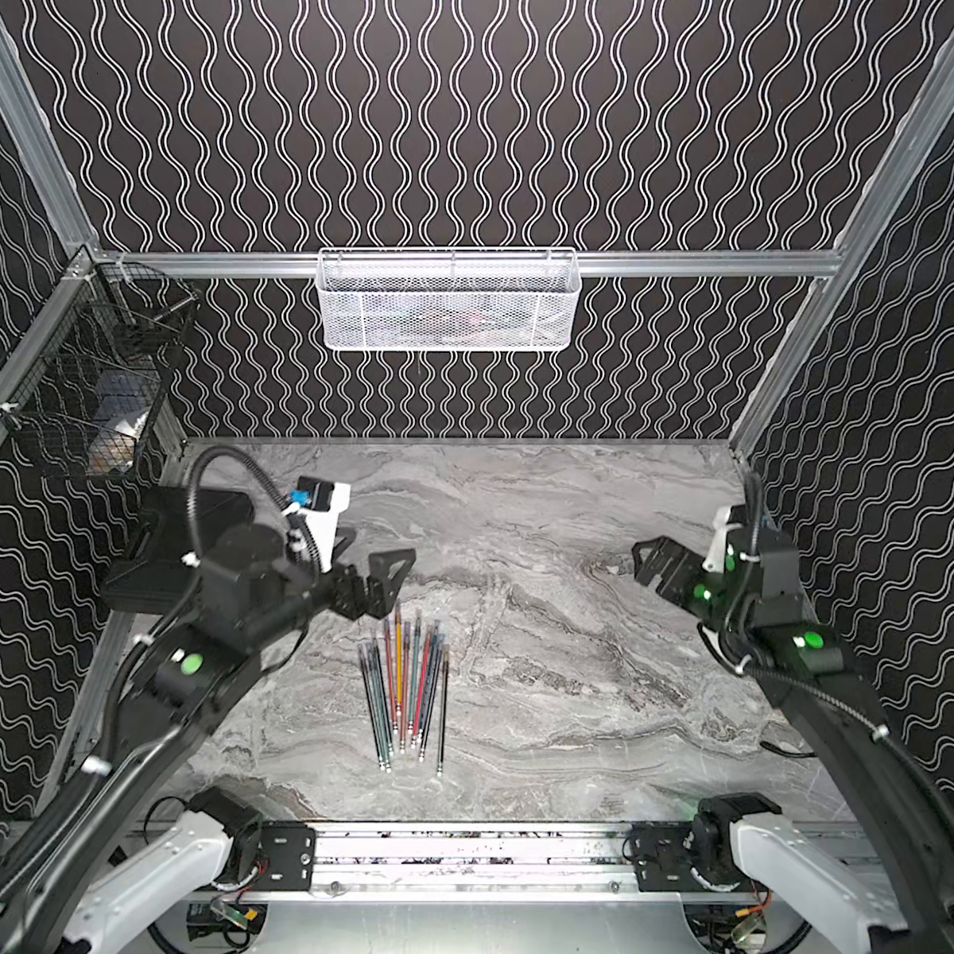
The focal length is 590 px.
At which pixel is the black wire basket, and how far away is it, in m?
(87, 398), 0.954 m
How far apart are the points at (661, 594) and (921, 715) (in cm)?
43.3
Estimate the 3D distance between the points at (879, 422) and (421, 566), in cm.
74.2
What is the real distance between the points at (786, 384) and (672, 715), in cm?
66.9
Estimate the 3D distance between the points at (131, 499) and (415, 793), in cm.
73.4
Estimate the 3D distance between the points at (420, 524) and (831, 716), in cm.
72.2
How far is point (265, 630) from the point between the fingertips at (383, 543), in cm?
18.8
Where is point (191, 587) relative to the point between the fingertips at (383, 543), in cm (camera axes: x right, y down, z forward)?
-15.4, 2.7, -17.7
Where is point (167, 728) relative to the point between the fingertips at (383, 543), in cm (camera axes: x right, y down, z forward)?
-15.1, 12.9, -23.2
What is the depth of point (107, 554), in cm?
102.4
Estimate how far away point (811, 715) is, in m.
0.511
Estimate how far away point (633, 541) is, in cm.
107.8
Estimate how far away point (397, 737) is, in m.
0.858
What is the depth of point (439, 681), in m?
0.909
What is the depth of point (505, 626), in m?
0.971
